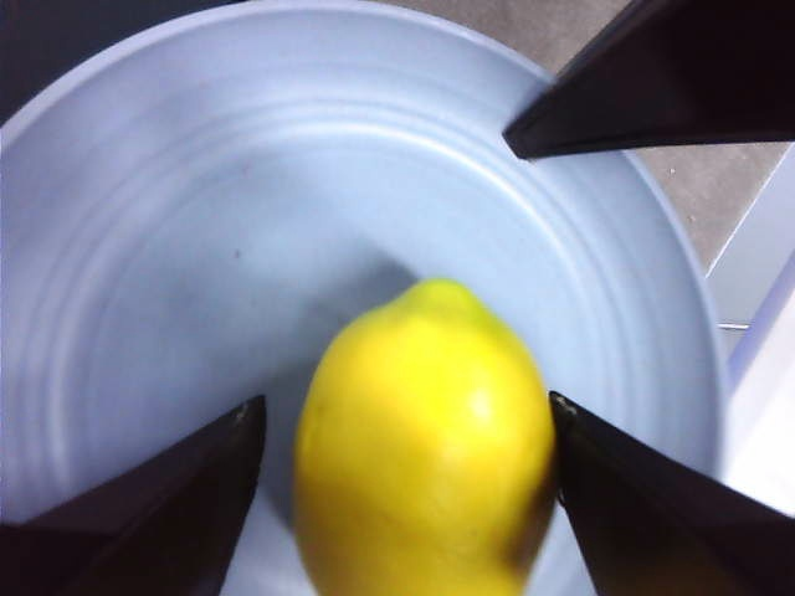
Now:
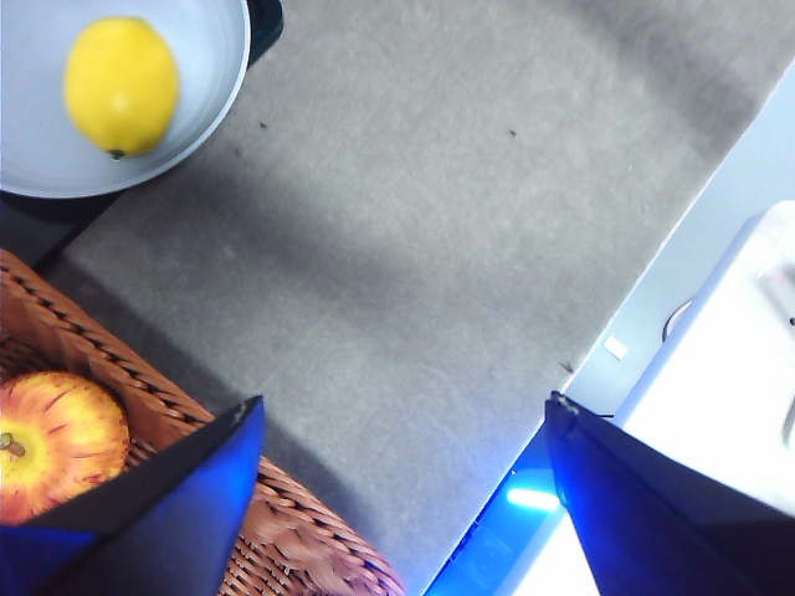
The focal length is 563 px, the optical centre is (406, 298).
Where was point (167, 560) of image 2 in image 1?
on the gripper
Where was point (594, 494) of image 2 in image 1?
on the gripper
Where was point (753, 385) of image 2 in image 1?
out of view
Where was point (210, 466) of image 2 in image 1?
on the gripper
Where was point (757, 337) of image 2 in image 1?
out of view
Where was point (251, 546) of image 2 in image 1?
on the gripper
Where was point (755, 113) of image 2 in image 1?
out of view
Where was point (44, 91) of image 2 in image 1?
out of view
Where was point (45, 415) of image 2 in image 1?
out of view
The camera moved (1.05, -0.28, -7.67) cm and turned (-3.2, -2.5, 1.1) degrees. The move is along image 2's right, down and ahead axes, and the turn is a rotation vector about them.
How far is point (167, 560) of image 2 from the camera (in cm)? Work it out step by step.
Same point in image 1: it moves with the camera, so can't triangulate
Depth by eye ≈ 5.3 cm
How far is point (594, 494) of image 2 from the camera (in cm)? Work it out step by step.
Same point in image 1: it moves with the camera, so can't triangulate
Depth by eye ≈ 9.2 cm
